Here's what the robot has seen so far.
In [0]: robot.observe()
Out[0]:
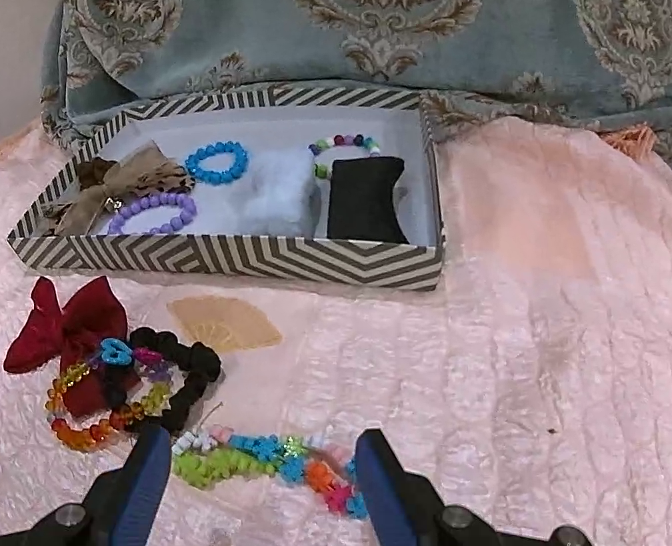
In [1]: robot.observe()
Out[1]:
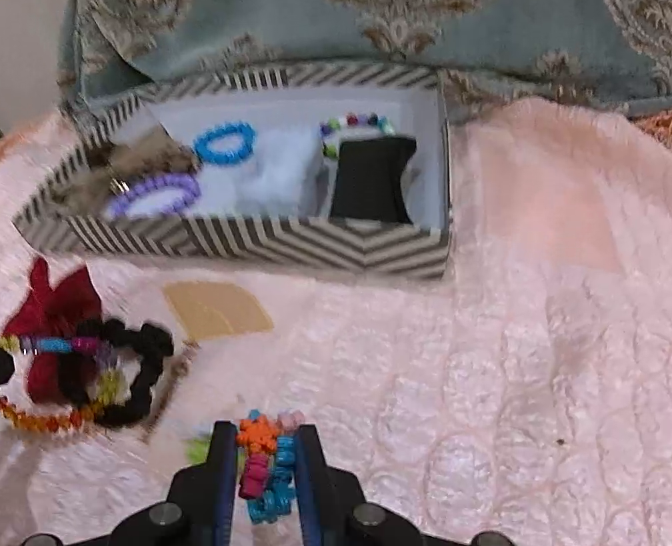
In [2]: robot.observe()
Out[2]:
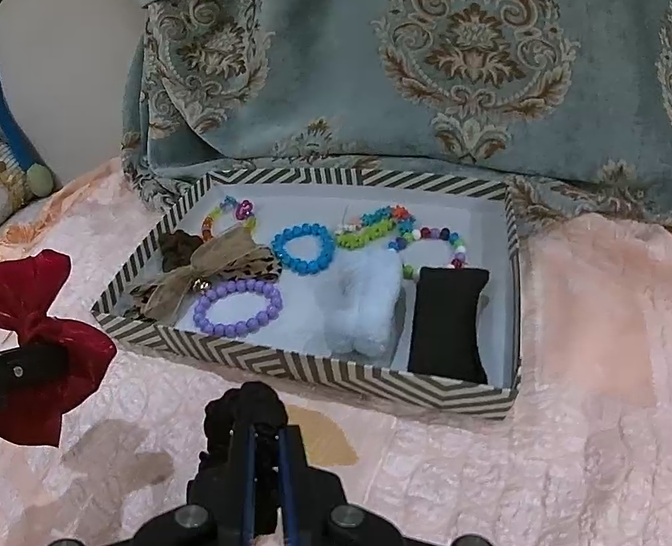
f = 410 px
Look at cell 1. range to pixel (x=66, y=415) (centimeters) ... 16.7
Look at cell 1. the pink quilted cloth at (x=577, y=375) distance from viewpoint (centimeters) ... 16.8
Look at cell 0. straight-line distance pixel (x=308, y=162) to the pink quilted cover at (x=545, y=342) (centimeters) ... 19.0
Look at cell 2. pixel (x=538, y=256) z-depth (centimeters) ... 33.5
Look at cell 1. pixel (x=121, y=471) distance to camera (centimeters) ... 14.9
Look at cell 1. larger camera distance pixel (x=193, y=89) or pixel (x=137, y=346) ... pixel (x=193, y=89)
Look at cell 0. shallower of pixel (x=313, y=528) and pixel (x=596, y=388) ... pixel (x=313, y=528)
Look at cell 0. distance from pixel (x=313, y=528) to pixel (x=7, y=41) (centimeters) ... 80.2
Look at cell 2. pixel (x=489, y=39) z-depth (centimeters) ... 34.7
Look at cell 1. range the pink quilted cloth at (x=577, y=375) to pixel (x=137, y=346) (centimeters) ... 21.5
